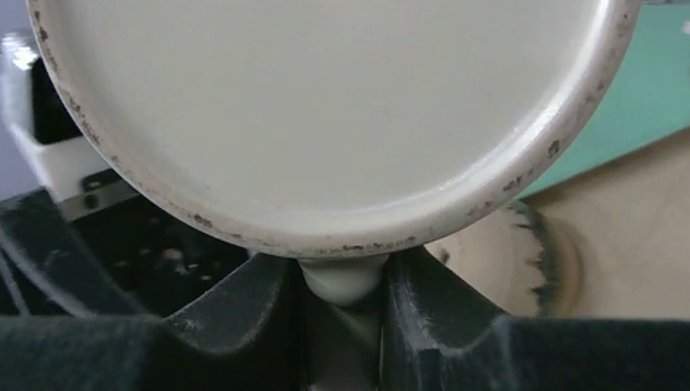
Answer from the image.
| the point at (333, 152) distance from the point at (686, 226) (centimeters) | 31.8 |
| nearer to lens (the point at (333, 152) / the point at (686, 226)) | point at (333, 152) |
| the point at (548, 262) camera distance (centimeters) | 36.9 |
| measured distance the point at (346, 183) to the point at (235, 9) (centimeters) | 3.3 |
